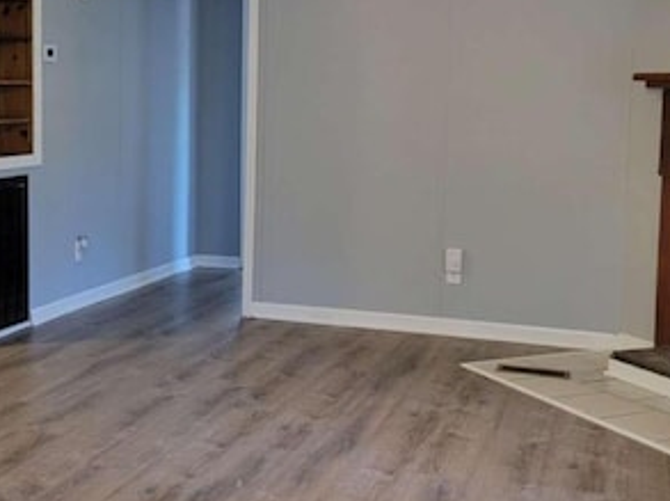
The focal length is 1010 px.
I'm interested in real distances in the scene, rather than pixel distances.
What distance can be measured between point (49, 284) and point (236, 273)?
1.86 meters

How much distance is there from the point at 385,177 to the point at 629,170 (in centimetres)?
133

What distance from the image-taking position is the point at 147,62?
21.8ft

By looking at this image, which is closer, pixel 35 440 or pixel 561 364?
pixel 35 440

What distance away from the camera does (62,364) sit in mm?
4937

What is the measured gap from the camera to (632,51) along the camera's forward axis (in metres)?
5.24

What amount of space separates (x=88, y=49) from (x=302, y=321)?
207cm

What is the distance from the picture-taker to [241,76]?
7.42m

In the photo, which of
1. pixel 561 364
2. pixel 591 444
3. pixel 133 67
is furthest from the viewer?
pixel 133 67

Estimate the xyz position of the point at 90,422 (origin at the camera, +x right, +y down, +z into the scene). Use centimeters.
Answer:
(-100, 69, 415)

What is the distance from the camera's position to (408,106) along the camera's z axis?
5.66 m

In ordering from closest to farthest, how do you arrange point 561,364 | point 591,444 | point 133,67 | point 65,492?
point 65,492 → point 591,444 → point 561,364 → point 133,67

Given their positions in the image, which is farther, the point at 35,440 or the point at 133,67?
the point at 133,67

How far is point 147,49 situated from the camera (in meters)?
6.63

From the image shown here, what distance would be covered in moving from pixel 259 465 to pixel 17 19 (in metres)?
2.98

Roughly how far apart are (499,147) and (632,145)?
69 cm

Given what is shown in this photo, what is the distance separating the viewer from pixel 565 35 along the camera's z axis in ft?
17.5

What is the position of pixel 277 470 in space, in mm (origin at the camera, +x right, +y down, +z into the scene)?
(-210, 789, 3729)

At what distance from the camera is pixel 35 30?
5361 millimetres

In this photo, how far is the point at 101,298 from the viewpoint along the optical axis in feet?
20.8

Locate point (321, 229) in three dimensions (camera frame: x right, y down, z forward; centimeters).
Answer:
(-8, -13, 591)

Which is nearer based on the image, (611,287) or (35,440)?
(35,440)

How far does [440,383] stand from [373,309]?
1098mm
